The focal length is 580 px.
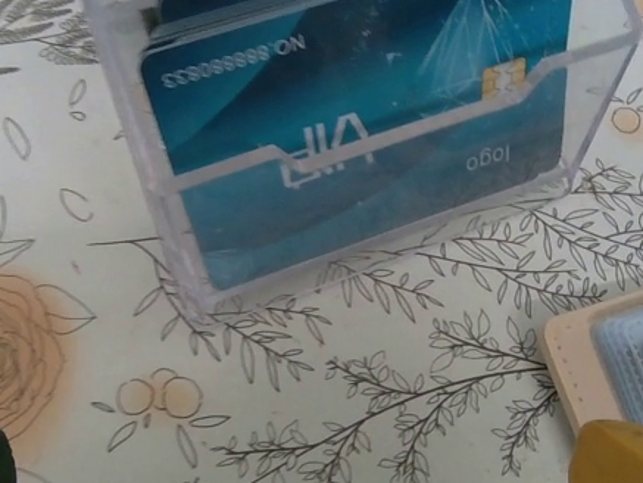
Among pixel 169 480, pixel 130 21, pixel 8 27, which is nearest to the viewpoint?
pixel 130 21

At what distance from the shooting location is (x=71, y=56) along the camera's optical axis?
0.15m

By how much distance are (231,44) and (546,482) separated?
119 millimetres

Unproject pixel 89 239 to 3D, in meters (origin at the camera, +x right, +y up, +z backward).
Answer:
(-0.058, 0.001, -0.139)

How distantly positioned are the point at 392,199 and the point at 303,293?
0.104 ft

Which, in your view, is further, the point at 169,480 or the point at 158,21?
the point at 169,480

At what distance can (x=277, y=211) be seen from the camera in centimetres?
12.1

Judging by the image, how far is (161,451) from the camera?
12.8 centimetres

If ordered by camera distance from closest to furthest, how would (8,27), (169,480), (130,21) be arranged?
(130,21) → (169,480) → (8,27)

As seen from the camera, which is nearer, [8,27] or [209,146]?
[209,146]

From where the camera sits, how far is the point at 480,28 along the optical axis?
0.12 metres

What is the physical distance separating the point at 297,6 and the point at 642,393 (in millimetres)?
113

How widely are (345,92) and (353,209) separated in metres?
0.03

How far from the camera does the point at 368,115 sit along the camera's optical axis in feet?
0.40

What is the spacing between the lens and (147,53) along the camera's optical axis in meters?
0.10

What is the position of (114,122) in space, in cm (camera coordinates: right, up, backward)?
(-5.5, 3.1, -14.9)

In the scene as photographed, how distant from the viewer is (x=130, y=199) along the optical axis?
144 mm

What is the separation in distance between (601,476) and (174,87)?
0.09 m

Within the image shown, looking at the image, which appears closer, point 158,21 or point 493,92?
point 158,21

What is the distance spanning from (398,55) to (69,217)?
87 mm

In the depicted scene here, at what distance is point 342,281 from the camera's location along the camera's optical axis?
0.475 feet

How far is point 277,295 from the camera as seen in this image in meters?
0.14

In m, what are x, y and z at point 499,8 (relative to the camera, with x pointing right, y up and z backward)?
(0.036, 0.048, -0.120)
